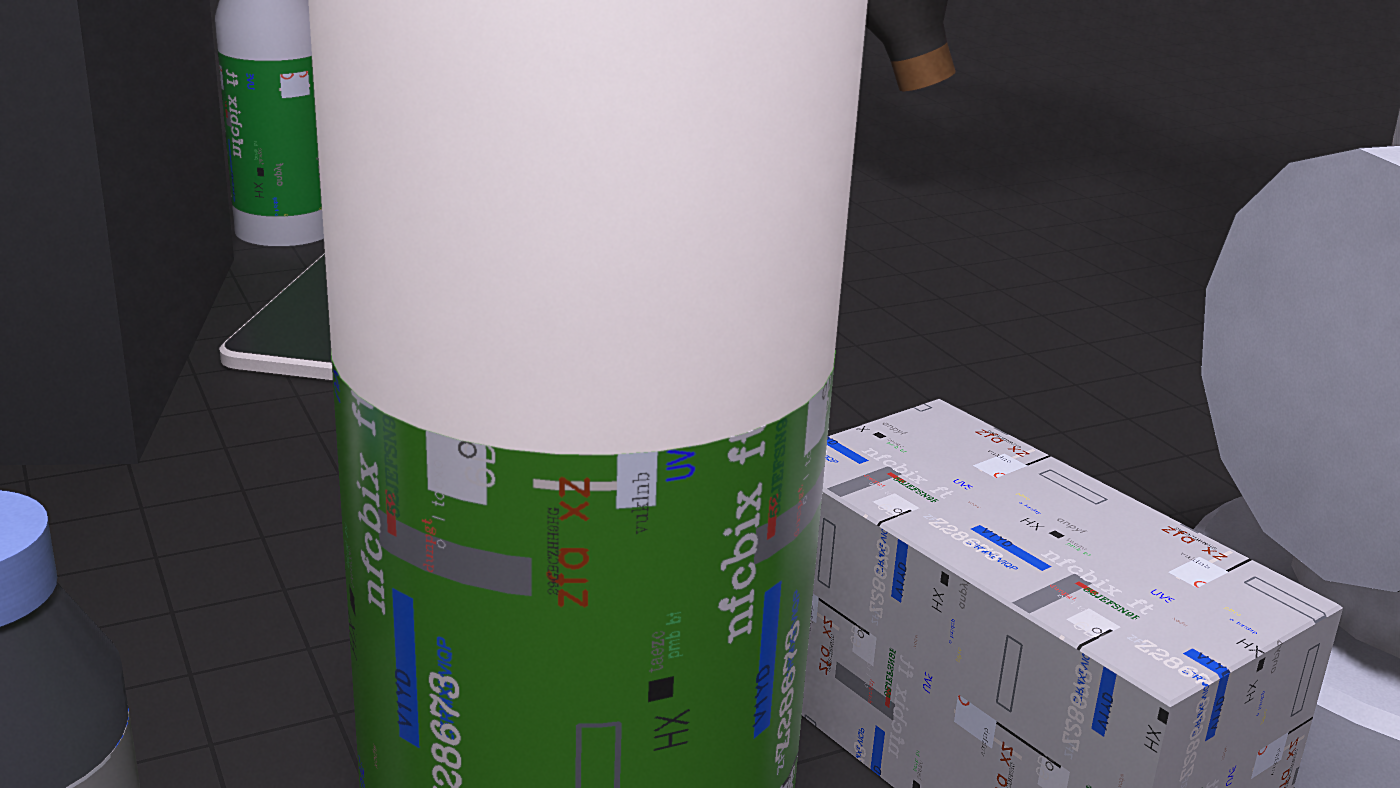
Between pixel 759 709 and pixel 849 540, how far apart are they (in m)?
0.123

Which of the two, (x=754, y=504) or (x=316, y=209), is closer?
(x=754, y=504)

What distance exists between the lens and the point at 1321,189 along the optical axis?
37.7 cm

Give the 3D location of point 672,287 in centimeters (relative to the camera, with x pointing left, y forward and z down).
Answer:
(0.4, 22.0, -1.5)

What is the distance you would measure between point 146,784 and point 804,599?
0.205 m

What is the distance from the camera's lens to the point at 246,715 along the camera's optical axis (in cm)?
41.2

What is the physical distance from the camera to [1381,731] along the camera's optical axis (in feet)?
1.240

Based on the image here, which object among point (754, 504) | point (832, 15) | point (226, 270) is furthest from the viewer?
point (226, 270)

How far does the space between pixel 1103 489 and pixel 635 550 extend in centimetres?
19.7

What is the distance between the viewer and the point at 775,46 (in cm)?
21.2

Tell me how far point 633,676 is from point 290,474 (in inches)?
12.35

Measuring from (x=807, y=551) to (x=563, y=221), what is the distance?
0.085 m

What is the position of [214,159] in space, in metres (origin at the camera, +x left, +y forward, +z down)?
(0.214, 0.668, -0.103)

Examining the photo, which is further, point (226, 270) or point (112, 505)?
point (226, 270)

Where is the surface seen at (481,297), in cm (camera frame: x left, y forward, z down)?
(3.2, 22.0, -1.4)

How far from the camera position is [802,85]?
219mm

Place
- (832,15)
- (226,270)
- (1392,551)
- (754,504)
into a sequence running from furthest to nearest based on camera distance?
(226,270), (1392,551), (754,504), (832,15)

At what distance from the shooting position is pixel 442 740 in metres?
0.259

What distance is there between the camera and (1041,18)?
51.18 inches

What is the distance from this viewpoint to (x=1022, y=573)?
1.175ft

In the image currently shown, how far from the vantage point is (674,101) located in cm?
20.7
